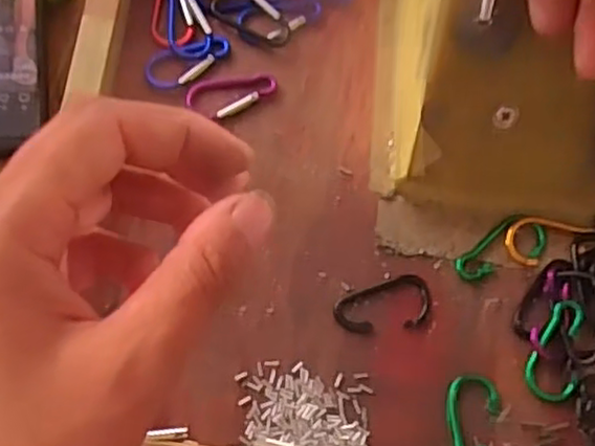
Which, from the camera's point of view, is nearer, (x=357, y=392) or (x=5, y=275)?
(x=5, y=275)

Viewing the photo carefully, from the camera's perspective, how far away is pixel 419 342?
32.0cm

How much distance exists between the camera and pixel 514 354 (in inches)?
12.68

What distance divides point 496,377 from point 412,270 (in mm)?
59

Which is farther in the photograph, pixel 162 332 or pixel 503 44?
pixel 503 44

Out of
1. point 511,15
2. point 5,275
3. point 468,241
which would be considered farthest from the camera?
point 468,241

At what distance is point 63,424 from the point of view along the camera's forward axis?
16.0 cm

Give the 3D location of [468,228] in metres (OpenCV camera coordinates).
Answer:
(0.079, 0.003, 0.342)

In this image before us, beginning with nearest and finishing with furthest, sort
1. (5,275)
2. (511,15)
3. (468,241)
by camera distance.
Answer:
(5,275), (511,15), (468,241)

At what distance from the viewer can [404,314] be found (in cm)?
32.3

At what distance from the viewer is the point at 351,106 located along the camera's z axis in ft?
1.189

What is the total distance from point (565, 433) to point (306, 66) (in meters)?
0.208

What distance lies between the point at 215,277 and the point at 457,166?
17.2 cm

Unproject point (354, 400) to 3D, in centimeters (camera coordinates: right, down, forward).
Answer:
(2.4, 7.5, 30.6)

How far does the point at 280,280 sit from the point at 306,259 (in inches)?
0.64

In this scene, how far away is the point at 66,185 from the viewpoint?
180 millimetres

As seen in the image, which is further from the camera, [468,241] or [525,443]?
[468,241]

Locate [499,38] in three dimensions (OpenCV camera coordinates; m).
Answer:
(0.080, -0.073, 0.297)

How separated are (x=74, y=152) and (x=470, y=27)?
18.0 centimetres

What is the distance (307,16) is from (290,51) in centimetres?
2.2

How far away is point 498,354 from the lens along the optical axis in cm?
32.2

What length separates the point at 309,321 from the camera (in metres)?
0.317

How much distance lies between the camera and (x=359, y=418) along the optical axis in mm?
303
